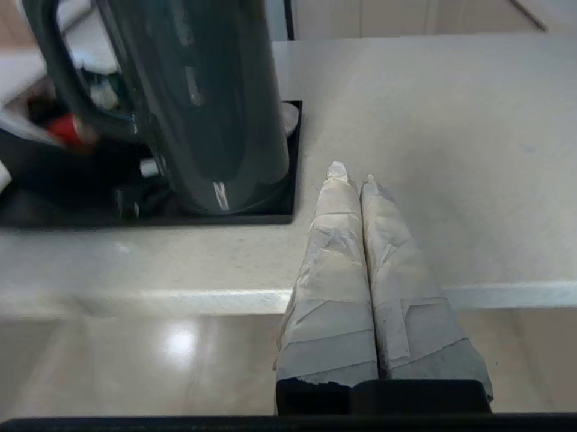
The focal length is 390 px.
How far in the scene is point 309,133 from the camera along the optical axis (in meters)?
0.489

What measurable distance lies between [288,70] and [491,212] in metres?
0.386

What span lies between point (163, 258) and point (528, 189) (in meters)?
0.379

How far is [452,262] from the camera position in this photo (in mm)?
338

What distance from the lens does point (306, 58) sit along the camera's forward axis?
0.633 meters

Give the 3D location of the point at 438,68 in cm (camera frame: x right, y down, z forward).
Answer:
(23.2, -22.8, 57.6)

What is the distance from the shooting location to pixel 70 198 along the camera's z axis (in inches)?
17.55

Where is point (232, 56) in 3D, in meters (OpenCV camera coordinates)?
(-0.042, -0.123, 0.302)

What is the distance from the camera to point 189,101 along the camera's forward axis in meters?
0.320

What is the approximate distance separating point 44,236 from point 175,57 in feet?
0.782

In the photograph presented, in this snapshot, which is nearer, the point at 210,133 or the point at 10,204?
the point at 210,133

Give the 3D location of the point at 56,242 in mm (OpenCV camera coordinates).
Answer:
(-225, 26, 399)

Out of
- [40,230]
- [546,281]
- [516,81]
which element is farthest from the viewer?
[516,81]

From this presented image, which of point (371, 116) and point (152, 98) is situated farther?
point (371, 116)

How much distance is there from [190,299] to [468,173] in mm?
317

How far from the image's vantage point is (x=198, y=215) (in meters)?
0.406

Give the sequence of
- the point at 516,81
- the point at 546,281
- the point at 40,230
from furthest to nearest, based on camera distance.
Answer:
the point at 516,81, the point at 40,230, the point at 546,281

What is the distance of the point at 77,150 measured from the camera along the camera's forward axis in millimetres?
445

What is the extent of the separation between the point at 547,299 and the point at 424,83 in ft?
1.157

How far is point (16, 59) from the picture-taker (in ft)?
2.286

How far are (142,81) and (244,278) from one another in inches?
7.13

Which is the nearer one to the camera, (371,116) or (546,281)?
(546,281)

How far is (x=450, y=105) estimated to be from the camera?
50.6 centimetres
